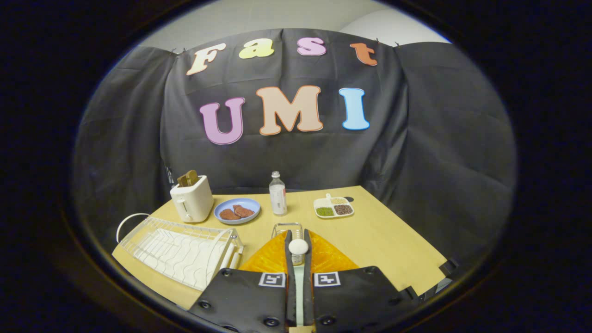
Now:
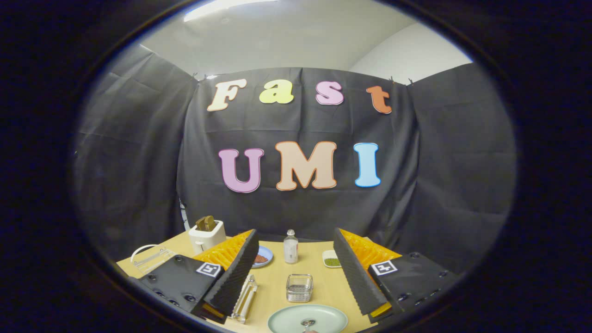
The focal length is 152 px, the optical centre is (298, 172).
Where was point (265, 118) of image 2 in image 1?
[245, 70]
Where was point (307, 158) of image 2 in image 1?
[290, 101]
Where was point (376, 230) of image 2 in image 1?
[369, 178]
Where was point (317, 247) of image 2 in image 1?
[308, 195]
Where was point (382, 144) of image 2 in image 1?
[369, 90]
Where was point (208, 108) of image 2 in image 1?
[187, 73]
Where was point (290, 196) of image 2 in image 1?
[275, 142]
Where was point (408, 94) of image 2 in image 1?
[394, 53]
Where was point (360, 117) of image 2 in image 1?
[344, 66]
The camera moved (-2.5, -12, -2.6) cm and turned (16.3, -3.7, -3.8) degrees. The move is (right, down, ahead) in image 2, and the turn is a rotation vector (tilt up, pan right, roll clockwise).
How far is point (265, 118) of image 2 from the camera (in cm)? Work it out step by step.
In image 1: (245, 70)
Lens distortion: too large to triangulate
Depth by eye ≈ 92.3 cm
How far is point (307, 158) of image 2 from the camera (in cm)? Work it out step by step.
In image 1: (290, 101)
Lens distortion: too large to triangulate
Depth by eye ≈ 90.9 cm
